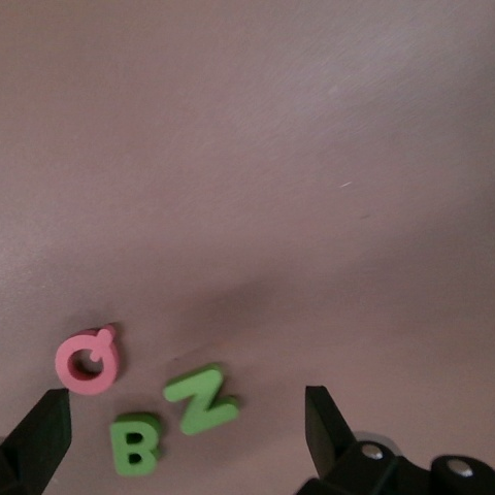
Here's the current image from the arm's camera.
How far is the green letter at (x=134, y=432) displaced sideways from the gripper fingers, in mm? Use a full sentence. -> The lateral move that lines the hand up with the green letter at (x=134, y=432) is 32 millimeters to the left.
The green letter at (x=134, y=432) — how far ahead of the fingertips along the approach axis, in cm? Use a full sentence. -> Along the tool axis, the green letter at (x=134, y=432) sits beyond the tool tip by 4.8 centimeters.
